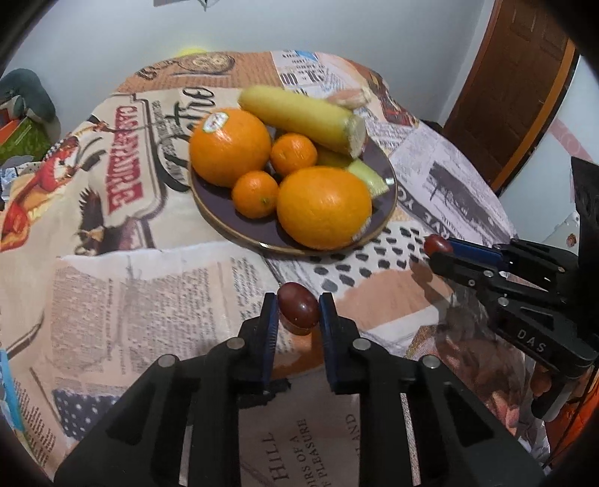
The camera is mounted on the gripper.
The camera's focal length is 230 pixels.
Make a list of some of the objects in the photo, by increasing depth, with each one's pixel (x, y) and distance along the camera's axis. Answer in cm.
1. large orange fruit: [321, 208], 12.8 cm
2. large orange fruit: [227, 144], 13.9 cm
3. yellow-green cut vegetable: [336, 128], 14.7 cm
4. large orange fruit: [254, 195], 14.8 cm
5. large orange fruit: [291, 152], 15.6 cm
6. dark purple plate: [215, 203], 15.7 cm
7. yellow-green cut vegetable: [377, 186], 16.5 cm

